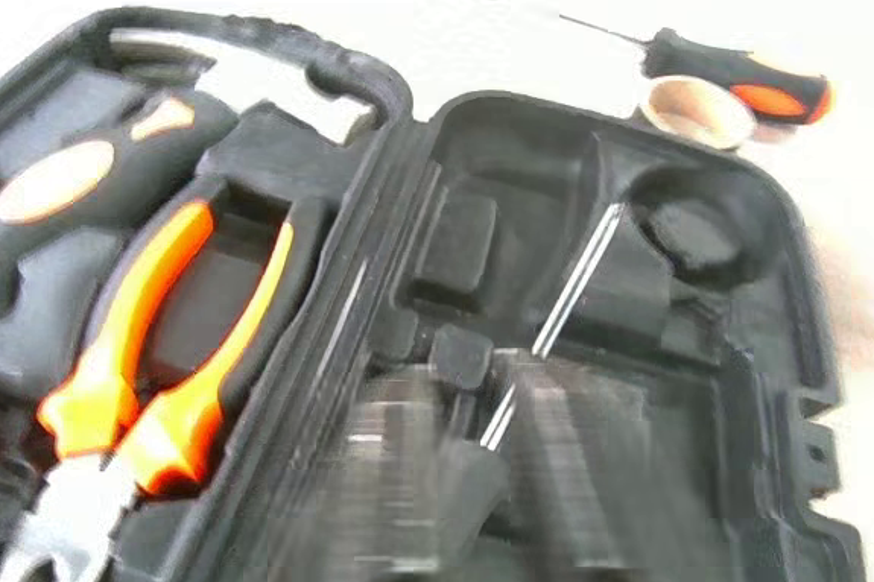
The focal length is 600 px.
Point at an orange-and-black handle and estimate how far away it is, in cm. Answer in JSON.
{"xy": [780, 96], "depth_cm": 27.9}
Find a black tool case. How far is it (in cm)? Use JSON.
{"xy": [465, 211], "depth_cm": 20.7}
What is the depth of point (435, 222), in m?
0.202
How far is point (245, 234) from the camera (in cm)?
19.7
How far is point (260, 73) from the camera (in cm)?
22.7
